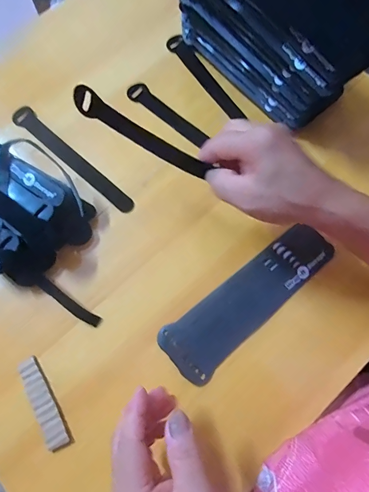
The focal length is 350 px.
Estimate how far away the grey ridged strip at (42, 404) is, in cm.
32.4
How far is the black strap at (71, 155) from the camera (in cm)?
41.3
